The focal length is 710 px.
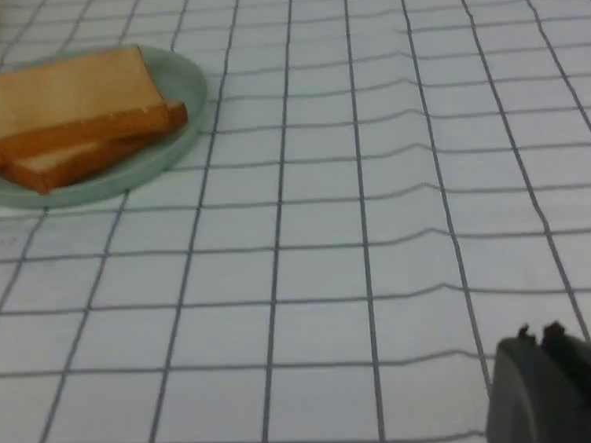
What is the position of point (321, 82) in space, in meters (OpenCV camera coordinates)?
(0.018, -0.100, 0.509)

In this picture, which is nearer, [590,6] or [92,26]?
[590,6]

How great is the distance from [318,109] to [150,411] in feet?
0.813

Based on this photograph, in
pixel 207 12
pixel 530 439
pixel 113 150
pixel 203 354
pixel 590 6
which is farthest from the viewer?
pixel 207 12

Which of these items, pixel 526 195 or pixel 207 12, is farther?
pixel 207 12

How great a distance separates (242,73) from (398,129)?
0.140m

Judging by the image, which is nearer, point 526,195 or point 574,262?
point 574,262

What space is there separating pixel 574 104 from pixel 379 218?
0.526ft

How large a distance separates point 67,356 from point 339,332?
13.1 centimetres

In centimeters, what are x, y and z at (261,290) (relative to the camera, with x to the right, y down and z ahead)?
(-1.7, 3.5, 35.9)

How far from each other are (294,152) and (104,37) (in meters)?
0.250

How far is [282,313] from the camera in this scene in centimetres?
34.6

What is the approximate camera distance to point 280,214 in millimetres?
403

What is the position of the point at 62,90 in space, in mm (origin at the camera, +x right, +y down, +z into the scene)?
(-150, -84, 453)

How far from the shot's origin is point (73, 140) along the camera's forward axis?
0.418 meters

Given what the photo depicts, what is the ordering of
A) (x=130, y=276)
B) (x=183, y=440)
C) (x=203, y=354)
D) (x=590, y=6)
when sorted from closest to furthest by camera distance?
1. (x=183, y=440)
2. (x=203, y=354)
3. (x=130, y=276)
4. (x=590, y=6)

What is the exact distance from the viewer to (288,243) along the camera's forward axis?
384 mm

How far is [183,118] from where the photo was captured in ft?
1.534

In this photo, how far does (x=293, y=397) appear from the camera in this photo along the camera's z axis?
308mm

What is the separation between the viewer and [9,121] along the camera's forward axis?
425 millimetres

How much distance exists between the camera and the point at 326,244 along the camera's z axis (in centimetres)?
38.1

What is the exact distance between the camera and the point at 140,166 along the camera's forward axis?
0.420m
